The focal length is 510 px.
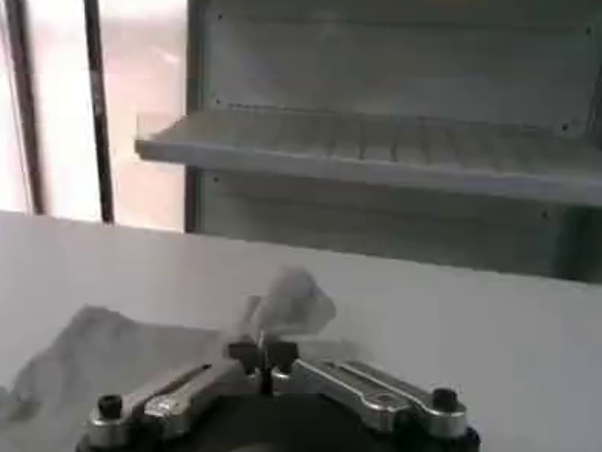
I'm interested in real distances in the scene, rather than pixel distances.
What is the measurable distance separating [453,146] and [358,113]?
0.294 metres

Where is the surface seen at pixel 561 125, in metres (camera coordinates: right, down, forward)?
(0.570, -0.221, 1.189)

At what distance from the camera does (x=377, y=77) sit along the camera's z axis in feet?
3.976

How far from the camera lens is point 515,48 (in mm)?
1152

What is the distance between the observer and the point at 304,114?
3.989ft

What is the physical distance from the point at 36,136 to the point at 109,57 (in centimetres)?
41.4

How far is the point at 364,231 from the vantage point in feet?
4.304

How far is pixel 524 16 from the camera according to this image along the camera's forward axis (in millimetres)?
1129

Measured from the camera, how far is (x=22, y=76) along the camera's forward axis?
5.257ft

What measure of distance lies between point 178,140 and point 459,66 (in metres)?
0.652

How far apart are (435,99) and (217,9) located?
551 mm

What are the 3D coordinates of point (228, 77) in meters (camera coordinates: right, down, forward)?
(-0.184, -0.366, 1.260)

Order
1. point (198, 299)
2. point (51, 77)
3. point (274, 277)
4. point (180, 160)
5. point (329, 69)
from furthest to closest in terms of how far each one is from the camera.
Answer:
point (51, 77) > point (329, 69) > point (180, 160) > point (274, 277) > point (198, 299)

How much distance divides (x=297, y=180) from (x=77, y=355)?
1.060 metres

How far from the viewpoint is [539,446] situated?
0.223 metres

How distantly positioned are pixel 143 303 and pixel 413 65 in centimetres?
103.7

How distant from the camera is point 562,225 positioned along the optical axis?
4.007ft

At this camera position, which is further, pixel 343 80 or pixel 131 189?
pixel 131 189

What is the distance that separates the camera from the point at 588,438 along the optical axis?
0.760 feet

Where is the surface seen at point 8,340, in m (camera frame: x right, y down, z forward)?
(-0.159, 0.062, 0.258)

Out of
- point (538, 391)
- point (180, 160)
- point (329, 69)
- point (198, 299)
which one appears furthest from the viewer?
point (329, 69)

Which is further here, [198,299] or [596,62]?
[596,62]

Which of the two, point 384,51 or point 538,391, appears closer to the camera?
point 538,391
